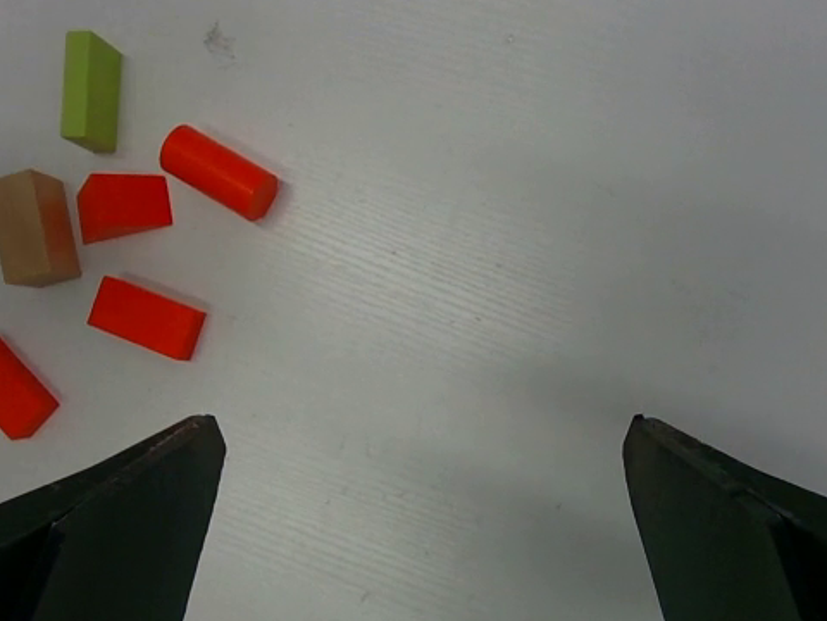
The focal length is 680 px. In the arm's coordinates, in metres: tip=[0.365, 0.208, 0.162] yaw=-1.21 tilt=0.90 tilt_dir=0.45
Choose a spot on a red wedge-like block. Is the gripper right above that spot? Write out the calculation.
Red wedge-like block: pixel (119, 202)
Where the gripper would land: (466, 398)
Error right in the image ~ -0.160 m
Error up in the image ~ 0.092 m
Image right, in the arm's axes = (cos(yaw), sin(yaw)) = (cos(-1.21), sin(-1.21)) = (0.353, -0.936)
Image up, in the arm's axes = (-sin(yaw), cos(yaw)) = (0.936, 0.353)
Move = error right * image right + error up * image up = -0.160 * (0.353, -0.936) + 0.092 * (0.936, 0.353) = (0.030, 0.182) m
Goal = tip + move = (0.365, 0.208) + (0.030, 0.182) = (0.395, 0.390) m
Length of the move = sqrt(0.030**2 + 0.182**2) = 0.184 m
Lined up (within 0.02 m)? 0.184 >= 0.02, so no
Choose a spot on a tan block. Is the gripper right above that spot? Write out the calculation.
Tan block: pixel (28, 202)
Where the gripper would land: (466, 398)
Error right in the image ~ -0.200 m
Error up in the image ~ 0.091 m
Image right, in the arm's axes = (cos(yaw), sin(yaw)) = (cos(-1.21), sin(-1.21)) = (0.353, -0.936)
Image up, in the arm's axes = (-sin(yaw), cos(yaw)) = (0.936, 0.353)
Move = error right * image right + error up * image up = -0.200 * (0.353, -0.936) + 0.091 * (0.936, 0.353) = (0.015, 0.219) m
Goal = tip + move = (0.365, 0.208) + (0.015, 0.219) = (0.380, 0.427) m
Length of the move = sqrt(0.015**2 + 0.219**2) = 0.220 m
Lined up (within 0.02 m)? 0.220 >= 0.02, so no
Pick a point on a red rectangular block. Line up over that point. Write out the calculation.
Red rectangular block: pixel (131, 313)
Where the gripper would land: (466, 398)
Error right in the image ~ -0.155 m
Error up in the image ~ 0.040 m
Image right, in the arm's axes = (cos(yaw), sin(yaw)) = (cos(-1.21), sin(-1.21)) = (0.353, -0.936)
Image up, in the arm's axes = (-sin(yaw), cos(yaw)) = (0.936, 0.353)
Move = error right * image right + error up * image up = -0.155 * (0.353, -0.936) + 0.040 * (0.936, 0.353) = (-0.017, 0.159) m
Goal = tip + move = (0.365, 0.208) + (-0.017, 0.159) = (0.348, 0.367) m
Length of the move = sqrt((-0.017)**2 + 0.159**2) = 0.160 m
Lined up before the move (within 0.02 m)? 0.160 >= 0.02, so no
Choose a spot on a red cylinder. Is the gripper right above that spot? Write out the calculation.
Red cylinder: pixel (192, 157)
Where the gripper would land: (466, 398)
Error right in the image ~ -0.120 m
Error up in the image ~ 0.109 m
Image right, in the arm's axes = (cos(yaw), sin(yaw)) = (cos(-1.21), sin(-1.21)) = (0.353, -0.936)
Image up, in the arm's axes = (-sin(yaw), cos(yaw)) = (0.936, 0.353)
Move = error right * image right + error up * image up = -0.120 * (0.353, -0.936) + 0.109 * (0.936, 0.353) = (0.060, 0.151) m
Goal = tip + move = (0.365, 0.208) + (0.060, 0.151) = (0.425, 0.359) m
Length of the move = sqrt(0.060**2 + 0.151**2) = 0.162 m
Lined up (within 0.02 m)? 0.162 >= 0.02, so no
